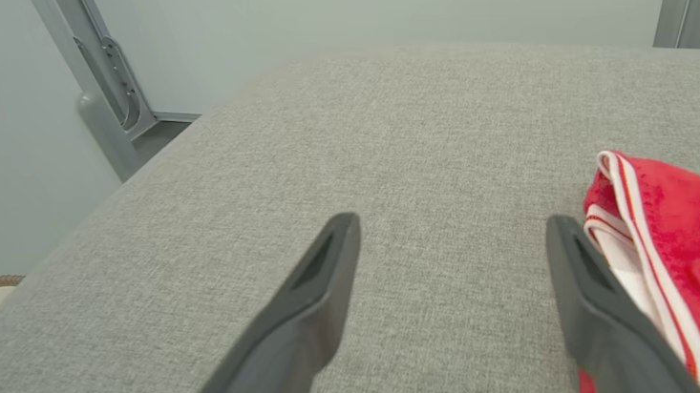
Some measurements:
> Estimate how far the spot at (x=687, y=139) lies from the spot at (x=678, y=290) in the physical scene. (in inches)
~5.6 in.
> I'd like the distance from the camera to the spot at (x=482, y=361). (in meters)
~0.168 m.
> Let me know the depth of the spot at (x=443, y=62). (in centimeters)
~37.5 cm.
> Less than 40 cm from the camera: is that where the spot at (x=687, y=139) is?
Yes.
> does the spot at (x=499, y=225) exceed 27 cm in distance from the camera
No.
